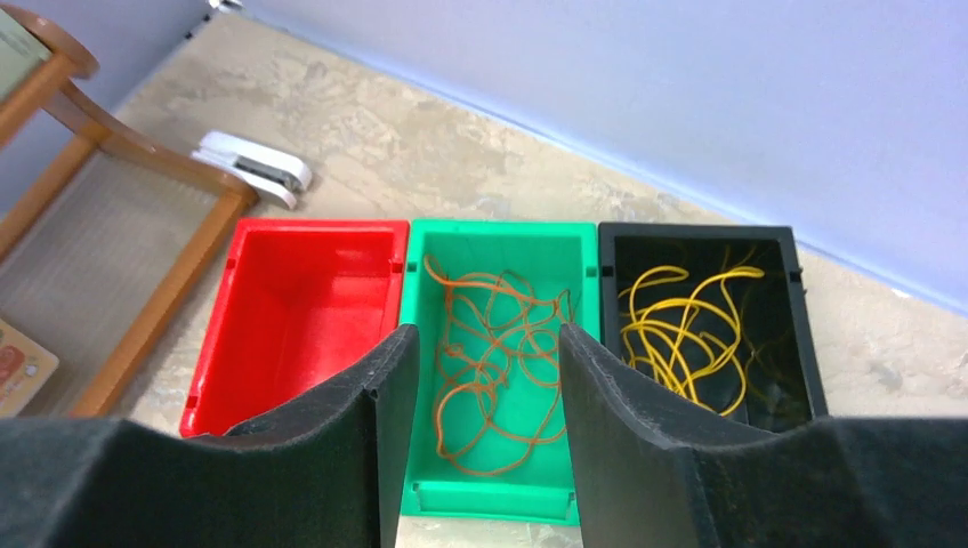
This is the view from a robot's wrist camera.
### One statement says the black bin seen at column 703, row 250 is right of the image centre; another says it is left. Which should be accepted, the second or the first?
the first

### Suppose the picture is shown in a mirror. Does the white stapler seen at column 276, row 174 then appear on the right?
yes

